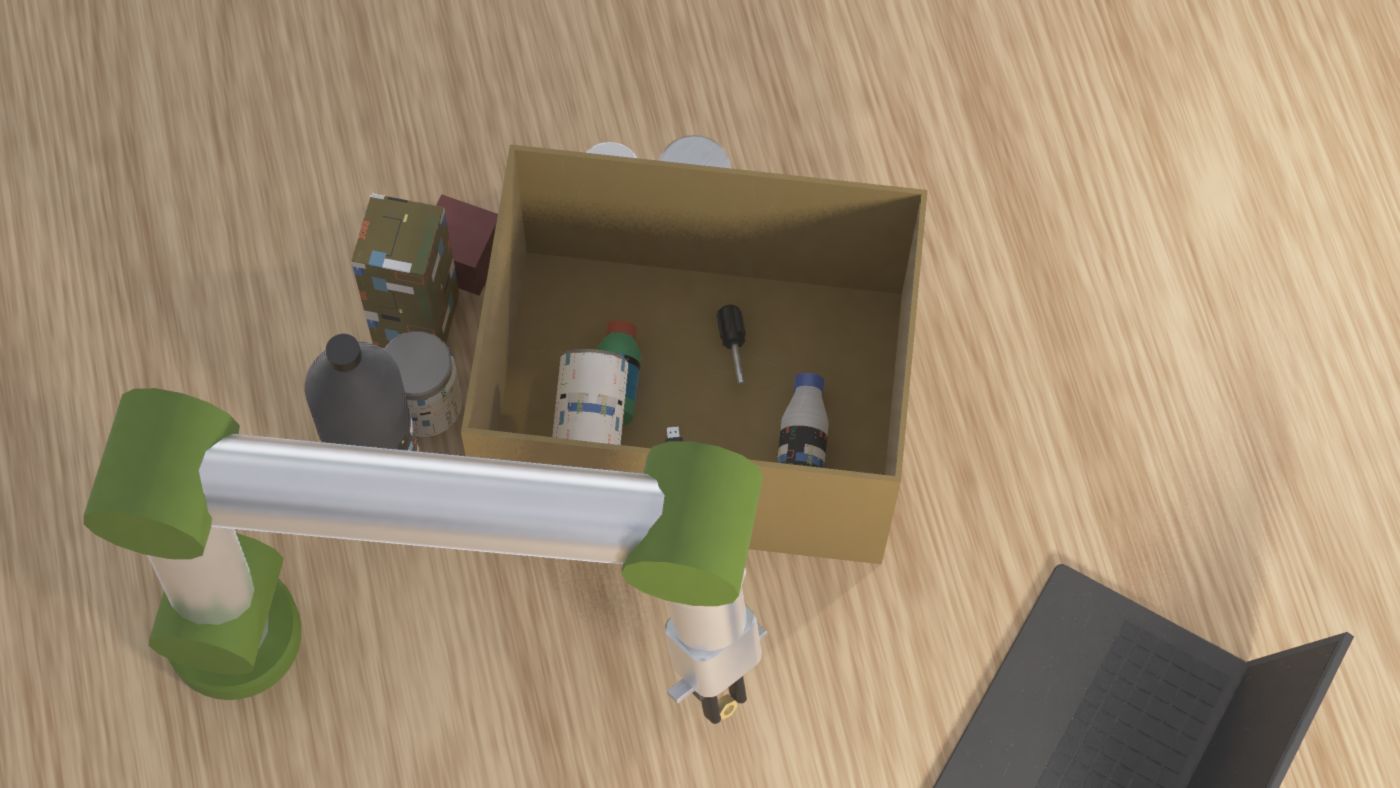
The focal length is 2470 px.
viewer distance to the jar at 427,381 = 7.8 feet
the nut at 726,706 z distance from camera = 7.4 feet
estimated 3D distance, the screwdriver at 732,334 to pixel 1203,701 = 1.9 feet
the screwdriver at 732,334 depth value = 8.2 feet
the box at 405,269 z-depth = 7.7 feet
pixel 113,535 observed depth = 6.5 feet
